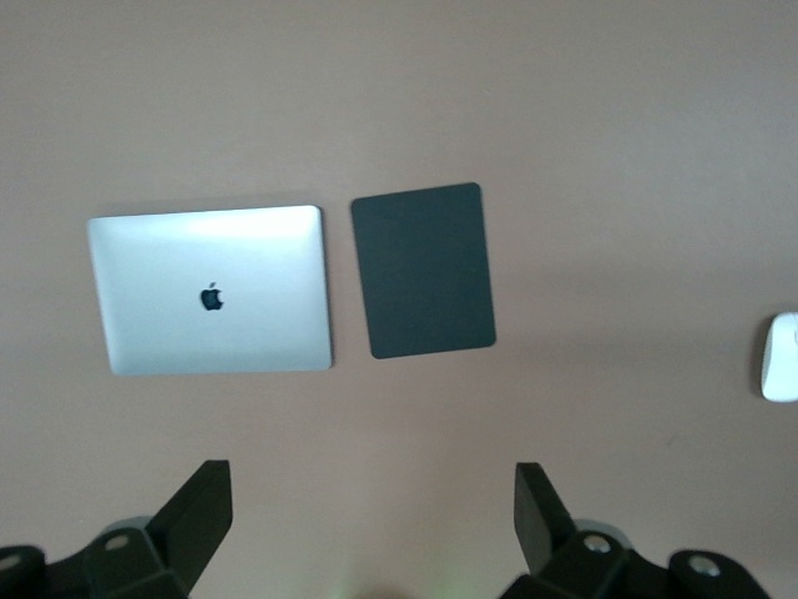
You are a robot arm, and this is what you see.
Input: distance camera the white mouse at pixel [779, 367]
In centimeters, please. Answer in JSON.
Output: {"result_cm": 59.5}
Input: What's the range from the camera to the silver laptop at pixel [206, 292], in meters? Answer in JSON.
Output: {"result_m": 0.626}
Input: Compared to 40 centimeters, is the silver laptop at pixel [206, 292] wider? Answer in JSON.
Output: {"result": false}
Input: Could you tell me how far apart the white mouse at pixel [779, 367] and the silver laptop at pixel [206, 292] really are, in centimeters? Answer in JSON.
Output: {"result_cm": 73.0}
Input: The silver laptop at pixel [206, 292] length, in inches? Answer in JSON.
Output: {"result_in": 12.1}
